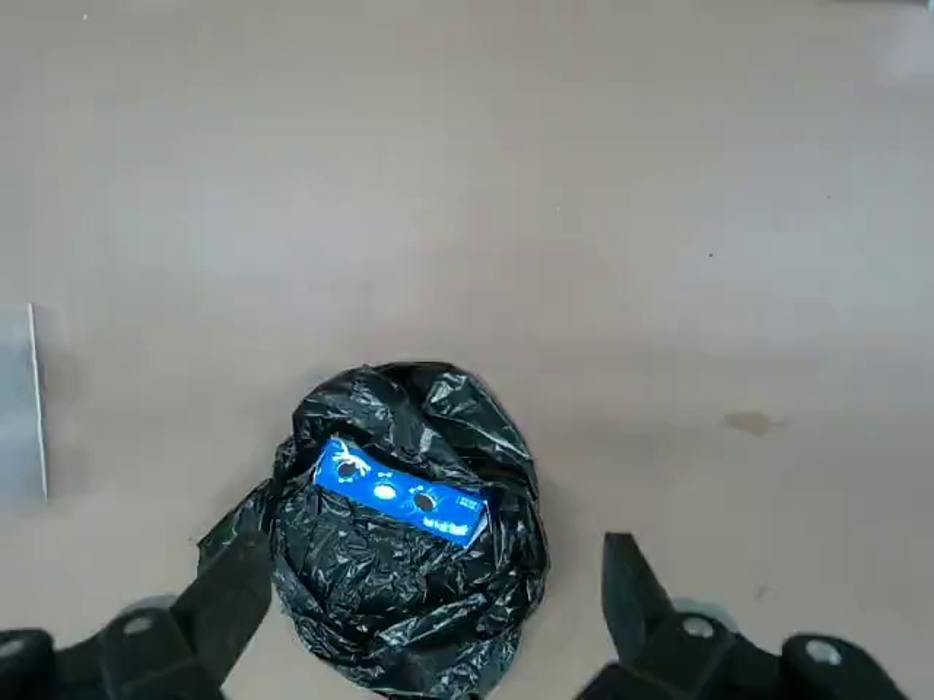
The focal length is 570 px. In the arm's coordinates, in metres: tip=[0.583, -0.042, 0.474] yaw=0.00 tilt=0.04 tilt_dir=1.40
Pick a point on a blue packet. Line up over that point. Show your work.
Blue packet: at (445, 511)
Where the gripper would land: (466, 367)
Error right in the picture ~ -0.020 m
Error up in the picture ~ -0.143 m
Picture right, in the arm's axes = (cos(yaw), sin(yaw)) = (cos(0.00), sin(0.00)) = (1.000, 0.000)
Picture up, in the arm's axes = (-sin(yaw), cos(yaw)) = (0.000, 1.000)
Move = error right * picture right + error up * picture up = -0.020 * (1.000, 0.000) + (-0.143) * (0.000, 1.000) = (-0.020, -0.143) m
Target = tip + move = (0.583, -0.042) + (-0.020, -0.143) = (0.563, -0.185) m
Length of the move = sqrt((-0.020)**2 + (-0.143)**2) = 0.144 m
Lined up to begin with (within 0.02 m)? 0.144 >= 0.02, so no
